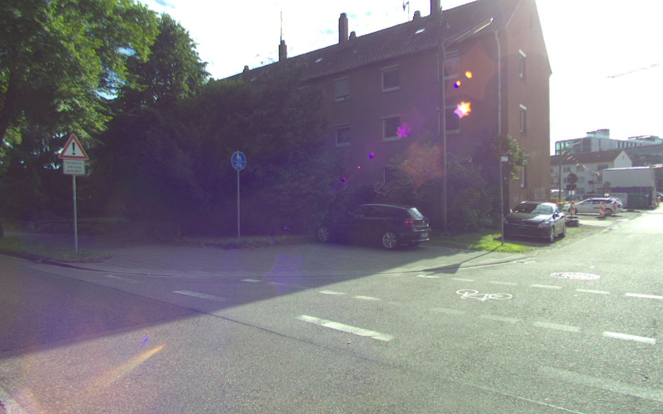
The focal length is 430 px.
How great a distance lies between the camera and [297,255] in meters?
12.3

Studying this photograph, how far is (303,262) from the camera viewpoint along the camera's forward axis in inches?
437

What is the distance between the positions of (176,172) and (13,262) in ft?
19.2

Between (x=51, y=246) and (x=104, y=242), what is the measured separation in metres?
2.13

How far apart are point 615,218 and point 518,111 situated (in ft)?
64.7

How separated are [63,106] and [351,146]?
15.3 meters

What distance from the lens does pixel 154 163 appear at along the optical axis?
1721 centimetres

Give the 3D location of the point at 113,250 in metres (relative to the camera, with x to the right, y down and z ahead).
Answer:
(-7.30, 1.41, 14.06)

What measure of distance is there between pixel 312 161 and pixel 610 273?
12.4 metres

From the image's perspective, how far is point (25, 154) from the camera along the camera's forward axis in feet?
123

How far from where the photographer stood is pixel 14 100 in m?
18.1

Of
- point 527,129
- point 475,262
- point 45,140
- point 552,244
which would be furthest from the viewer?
point 45,140

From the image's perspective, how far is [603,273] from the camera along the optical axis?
929cm

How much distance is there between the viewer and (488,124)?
21.3m

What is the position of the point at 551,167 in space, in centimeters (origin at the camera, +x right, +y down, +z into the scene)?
(1387, -247, 2813)

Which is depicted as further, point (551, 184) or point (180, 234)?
point (551, 184)

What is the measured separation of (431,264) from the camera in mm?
11082

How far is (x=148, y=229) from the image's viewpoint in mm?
16683

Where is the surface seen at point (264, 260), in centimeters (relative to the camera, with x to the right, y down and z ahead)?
(-183, 140, 1154)

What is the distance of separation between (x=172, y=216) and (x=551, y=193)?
75.6 ft

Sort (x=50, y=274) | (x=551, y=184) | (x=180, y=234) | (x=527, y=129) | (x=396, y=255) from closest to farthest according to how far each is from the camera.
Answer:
(x=50, y=274), (x=396, y=255), (x=180, y=234), (x=527, y=129), (x=551, y=184)

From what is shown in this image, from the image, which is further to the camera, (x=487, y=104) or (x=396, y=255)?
(x=487, y=104)

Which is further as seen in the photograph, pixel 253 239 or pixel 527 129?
pixel 527 129
